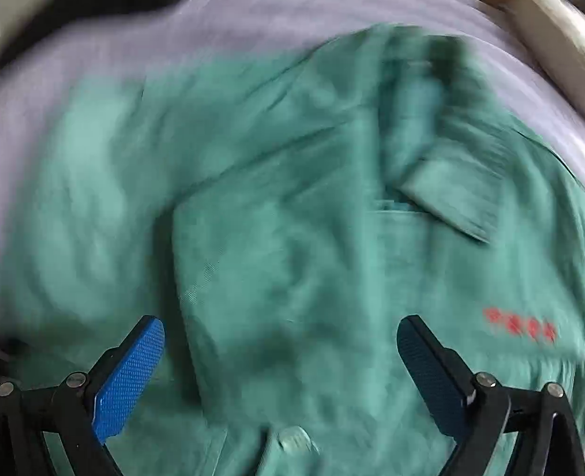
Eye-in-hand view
1. How far from the camera would you say the point seen at column 294, row 439 is?
Around 125 mm.
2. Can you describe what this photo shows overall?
A crumpled green garment with a pocket-like panel lies on a pale purplish surface. Two gripper fingers with dark blue pads reach in from the bottom left and bottom right. Some reddish-pink marks can be seen on the fabric at the right.
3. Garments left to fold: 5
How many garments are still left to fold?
There are 5 garments left to fold.
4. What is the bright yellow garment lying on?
The garment is green, not yellow, and it lies on a pale purplish surface.
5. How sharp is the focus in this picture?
Soft and blurry
